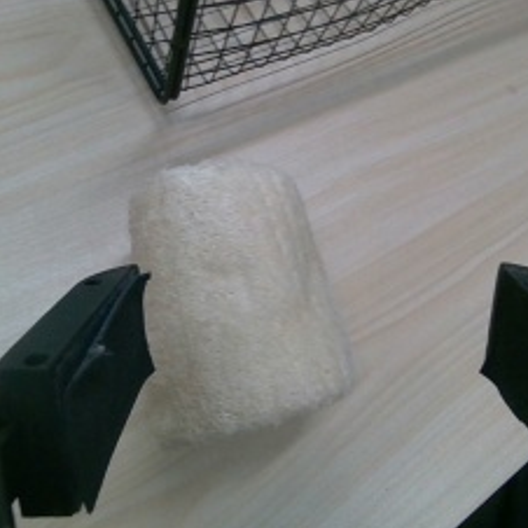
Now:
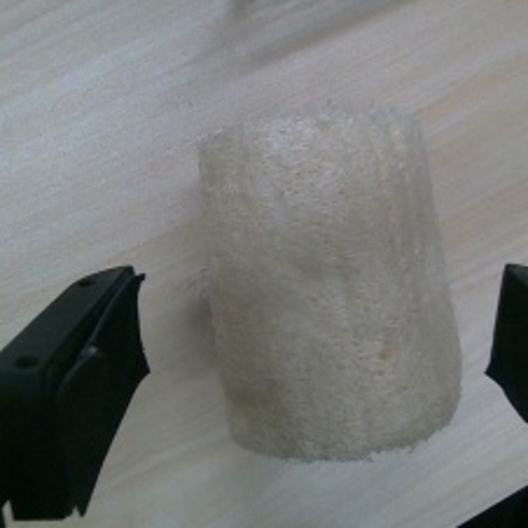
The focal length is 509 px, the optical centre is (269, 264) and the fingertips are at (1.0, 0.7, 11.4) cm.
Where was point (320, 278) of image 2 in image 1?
[225, 276]
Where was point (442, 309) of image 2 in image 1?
[328, 309]
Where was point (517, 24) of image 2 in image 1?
[368, 143]
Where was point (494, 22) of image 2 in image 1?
[350, 141]
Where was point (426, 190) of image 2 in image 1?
[303, 220]
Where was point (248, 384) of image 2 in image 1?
[171, 376]
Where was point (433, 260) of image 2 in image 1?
[316, 269]
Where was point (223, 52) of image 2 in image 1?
[148, 160]
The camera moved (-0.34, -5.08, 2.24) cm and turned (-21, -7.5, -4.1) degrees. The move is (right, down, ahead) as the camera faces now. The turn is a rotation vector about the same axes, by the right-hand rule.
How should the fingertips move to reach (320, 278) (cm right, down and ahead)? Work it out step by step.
Match in image 1: (225, 276)
Lens distortion: small
Corrected for the turn = (225, 276) rotated by (21, 7.5, 4.1) degrees = (298, 81)
Parallax in y = 81 - 278 = -197 px
Pixels from centre = 81 - 264 = -183 px
Depth = (focal length * move down - pixels from centre * move ahead) / parallax = (509 * (-5.08) - (-183) * 2.24) / (-197) = (-2585.72 - (-409.92)) / (-197) = -2175.8 / (-197) = 11.0 cm
Right of the camera = (x - centre x) * depth / focal length = (320 - 269) * 11.0 / 509 = 1.1 cm
Down from the camera = (y - centre y) * depth / focal length = (278 - 264) * 11.0 / 509 = 0.3 cm
From the fingertips = (right, down, depth) - fingertips = (1.1, 0.3, 11.0) - (1.0, 0.7, 11.4) = (0.1, -0.4, -0.4) cm
Between the fingers? yes
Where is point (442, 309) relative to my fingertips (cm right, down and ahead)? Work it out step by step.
Match in image 1: (328, 309)
Lens distortion: small
Corrected for the turn = (328, 309) rotated by (21, 7.5, 4.1) degrees = (404, 124)
Parallax in y = 124 - 309 = -185 px
Pixels from centre = 124 - 264 = -140 px
Depth = (focal length * move down - pixels from centre * move ahead) / parallax = (509 * (-5.08) - (-140) * 2.24) / (-185) = (-2585.72 - (-313.6)) / (-185) = -2272.12 / (-185) = 12.3 cm
Right of the camera = (x - centre x) * depth / focal length = (442 - 269) * 12.3 / 509 = 4.2 cm
Down from the camera = (y - centre y) * depth / focal length = (309 - 264) * 12.3 / 509 = 1.1 cm
From the fingertips = (right, down, depth) - fingertips = (4.2, 1.1, 12.3) - (1.0, 0.7, 11.4) = (3.2, 0.4, 0.9) cm
Between the fingers? maybe
